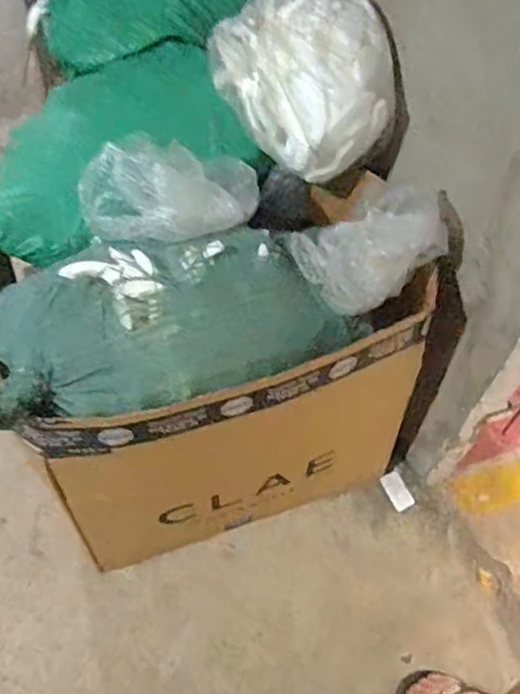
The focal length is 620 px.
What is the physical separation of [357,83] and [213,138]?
0.34 meters

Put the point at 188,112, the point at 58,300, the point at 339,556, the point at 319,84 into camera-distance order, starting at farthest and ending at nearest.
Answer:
the point at 339,556, the point at 188,112, the point at 319,84, the point at 58,300

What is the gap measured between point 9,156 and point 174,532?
3.051 feet

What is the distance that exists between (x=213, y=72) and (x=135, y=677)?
1.29m

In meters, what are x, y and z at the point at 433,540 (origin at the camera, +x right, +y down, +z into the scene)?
(0.434, 0.484, 1.533)

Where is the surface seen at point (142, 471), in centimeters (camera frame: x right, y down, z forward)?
(-29.7, 31.3, 156.3)

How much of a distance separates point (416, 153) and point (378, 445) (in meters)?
0.73

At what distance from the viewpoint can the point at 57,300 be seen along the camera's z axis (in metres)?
1.03

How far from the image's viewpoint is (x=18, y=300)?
107.5 cm

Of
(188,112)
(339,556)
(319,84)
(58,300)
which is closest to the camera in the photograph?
(58,300)

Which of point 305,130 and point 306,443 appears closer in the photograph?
point 305,130

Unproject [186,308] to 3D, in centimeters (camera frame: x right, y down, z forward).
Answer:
(-12.3, -6.5, 103.8)

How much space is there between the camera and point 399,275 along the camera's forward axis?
1133mm

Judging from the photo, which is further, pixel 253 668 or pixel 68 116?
pixel 253 668

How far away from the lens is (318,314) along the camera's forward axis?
43.87 inches

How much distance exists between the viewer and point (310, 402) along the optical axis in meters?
1.62

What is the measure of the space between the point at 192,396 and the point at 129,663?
744mm

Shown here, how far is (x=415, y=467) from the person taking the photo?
1567mm

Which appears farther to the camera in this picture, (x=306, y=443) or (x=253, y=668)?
(x=306, y=443)

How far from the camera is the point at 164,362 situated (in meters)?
1.01

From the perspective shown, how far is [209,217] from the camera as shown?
1.18m

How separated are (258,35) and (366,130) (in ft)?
0.93

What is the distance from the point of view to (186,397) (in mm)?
989
